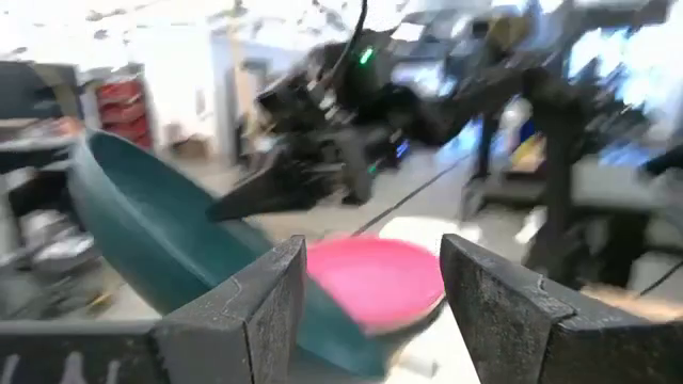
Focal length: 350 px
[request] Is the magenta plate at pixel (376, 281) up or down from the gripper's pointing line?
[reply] Move down.
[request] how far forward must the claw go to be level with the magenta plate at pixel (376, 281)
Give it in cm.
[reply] 27.0 cm along the approach axis.
